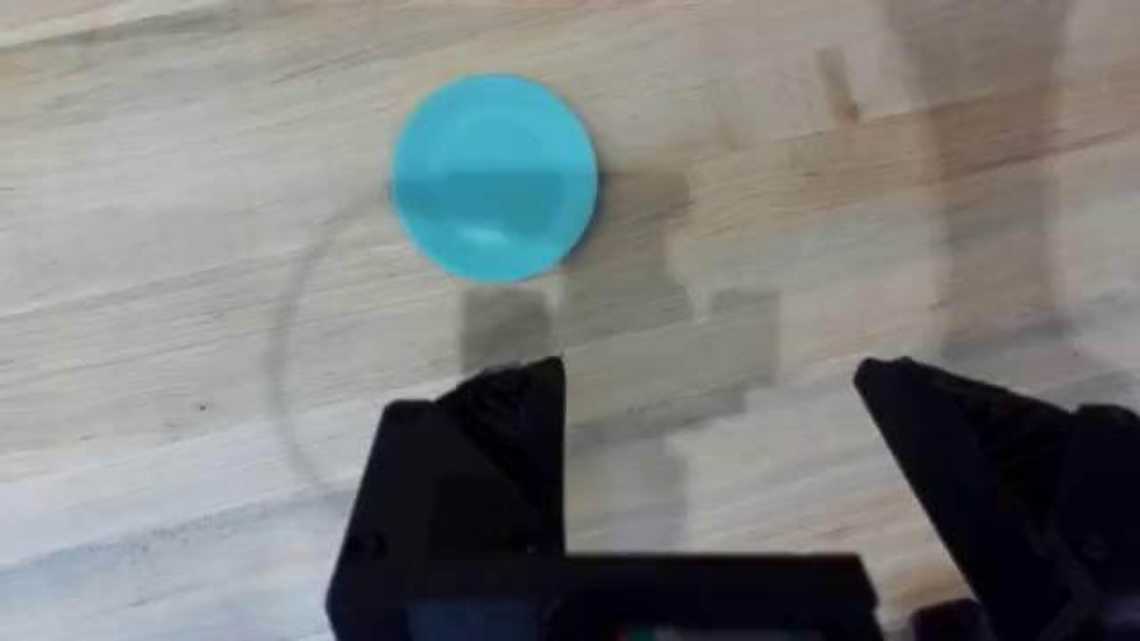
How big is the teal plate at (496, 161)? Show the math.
Physical size ≈ 11.4 cm
Opposite edges: (495, 75), (495, 280)
Size in the image = 280 - 75 = 205 px
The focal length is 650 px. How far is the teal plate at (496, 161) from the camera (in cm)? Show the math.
Distance = focal length * physical size / size in the image = 650 * 11.4 / 205 = 36.1 cm
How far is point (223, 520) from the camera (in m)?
0.387
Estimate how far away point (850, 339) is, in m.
0.404
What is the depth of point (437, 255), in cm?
37.1
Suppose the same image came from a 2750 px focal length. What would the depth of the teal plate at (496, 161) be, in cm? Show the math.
Distance = focal length * physical size / size in the image = 2750 * 11.4 / 205 = 152.9 cm
